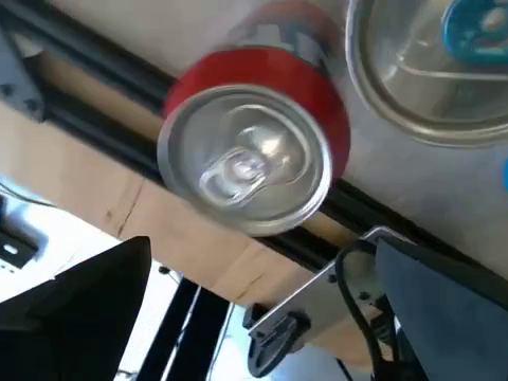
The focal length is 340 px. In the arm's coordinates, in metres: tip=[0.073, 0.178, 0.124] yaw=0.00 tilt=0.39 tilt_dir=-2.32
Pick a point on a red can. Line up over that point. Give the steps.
Red can: at (256, 148)
Spot straight below the gripper: (278, 222)
Offset right in the image: about -0.009 m
Offset up in the image: about 0.027 m
Image right, in the arm's axes = (cos(yaw), sin(yaw)) = (cos(0.00), sin(0.00)) = (1.000, 0.000)
Image up, in the arm's axes = (-sin(yaw), cos(yaw)) = (0.000, 1.000)
Move = offset right * image right + offset up * image up = -0.009 * (1.000, 0.000) + 0.027 * (0.000, 1.000) = (-0.009, 0.027) m
Goal = tip + move = (0.073, 0.178) + (-0.009, 0.027) = (0.064, 0.205) m
Length of the move = sqrt((-0.009)^2 + 0.027^2) = 0.028 m
Lined up before the move (within 0.02 m)? 0.028 >= 0.02, so no
